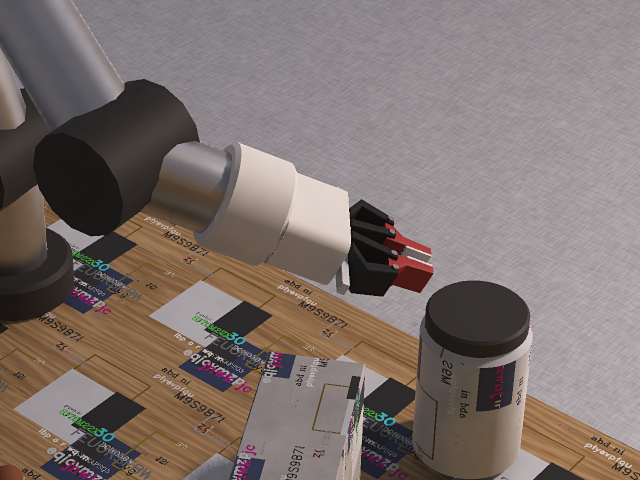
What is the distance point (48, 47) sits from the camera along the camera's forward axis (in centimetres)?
126.2

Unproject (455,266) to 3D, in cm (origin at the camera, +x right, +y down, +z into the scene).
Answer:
(20.0, 3.9, 281.6)

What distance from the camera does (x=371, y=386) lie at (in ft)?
5.014

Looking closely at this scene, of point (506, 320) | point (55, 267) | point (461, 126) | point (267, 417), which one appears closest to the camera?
point (267, 417)

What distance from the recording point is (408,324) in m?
2.703

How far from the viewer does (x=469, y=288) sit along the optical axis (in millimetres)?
1414

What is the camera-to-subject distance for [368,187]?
9.771 ft

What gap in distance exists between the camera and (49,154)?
123.7cm

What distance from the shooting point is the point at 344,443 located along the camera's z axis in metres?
1.186

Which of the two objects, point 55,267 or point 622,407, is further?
point 622,407

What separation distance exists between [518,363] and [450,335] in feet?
0.186

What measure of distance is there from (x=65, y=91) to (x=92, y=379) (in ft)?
1.139

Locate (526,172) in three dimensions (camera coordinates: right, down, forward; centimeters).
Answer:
(32.7, -10.7, 302.2)

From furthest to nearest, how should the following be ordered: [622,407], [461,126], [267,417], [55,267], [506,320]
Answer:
[461,126] > [622,407] > [55,267] > [506,320] > [267,417]

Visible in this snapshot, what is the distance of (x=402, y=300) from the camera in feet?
9.013

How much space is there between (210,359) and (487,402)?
10.47 inches

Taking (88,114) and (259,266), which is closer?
(88,114)

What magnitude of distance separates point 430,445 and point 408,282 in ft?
0.559

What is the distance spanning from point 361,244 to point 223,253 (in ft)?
0.313

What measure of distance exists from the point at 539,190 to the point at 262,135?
0.460 metres

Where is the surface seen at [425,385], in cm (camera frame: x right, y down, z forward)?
(7.8, 10.8, 140.9)

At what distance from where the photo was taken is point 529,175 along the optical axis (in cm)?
301.5

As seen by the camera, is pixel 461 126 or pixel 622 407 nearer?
pixel 622 407
